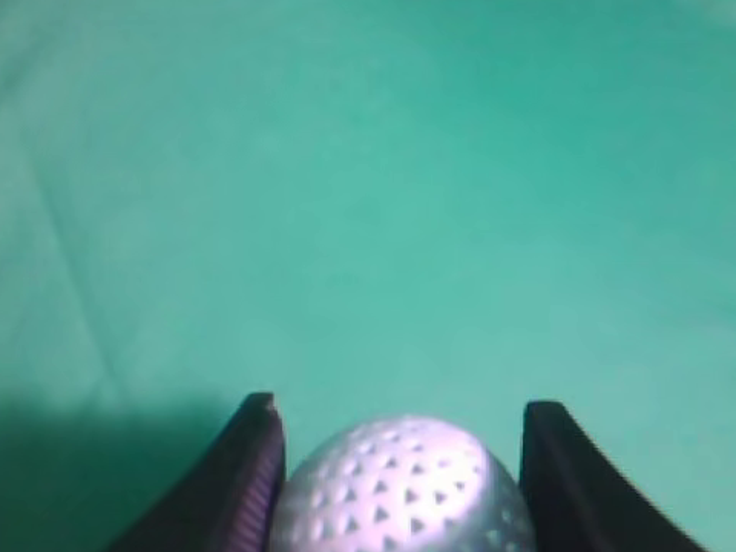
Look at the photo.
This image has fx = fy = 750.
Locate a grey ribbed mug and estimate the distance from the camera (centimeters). No grey ribbed mug in view, so I can't say.
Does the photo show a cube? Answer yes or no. no
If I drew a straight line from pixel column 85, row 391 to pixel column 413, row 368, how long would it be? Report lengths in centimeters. ~9.5 centimetres
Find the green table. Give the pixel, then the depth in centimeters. column 419, row 167, 27.7 centimetres
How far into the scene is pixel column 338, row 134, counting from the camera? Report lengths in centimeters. ~29.1 centimetres
